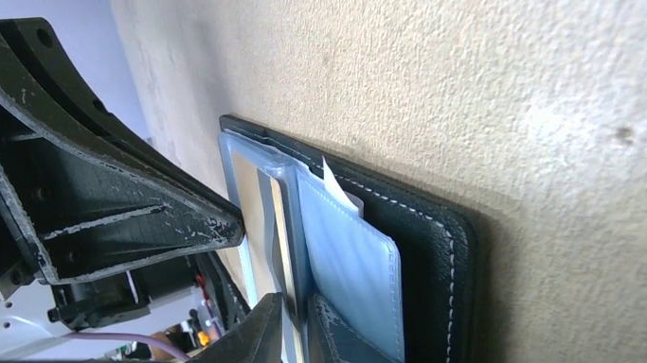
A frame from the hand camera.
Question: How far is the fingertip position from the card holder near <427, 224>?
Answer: 8.1 cm

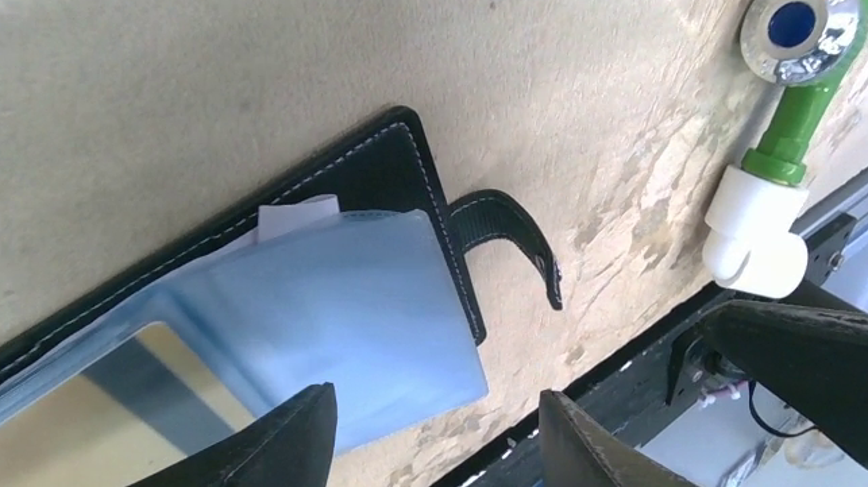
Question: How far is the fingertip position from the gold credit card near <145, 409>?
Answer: 7.0 cm

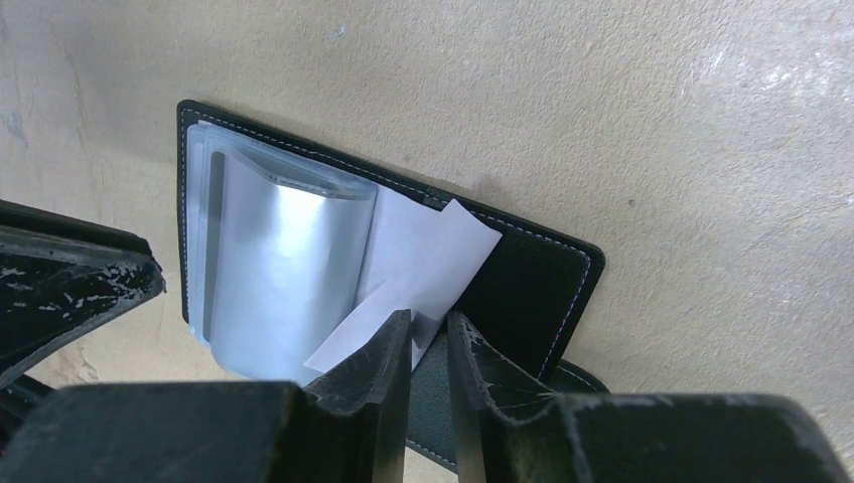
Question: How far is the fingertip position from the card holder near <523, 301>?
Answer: 3.3 cm

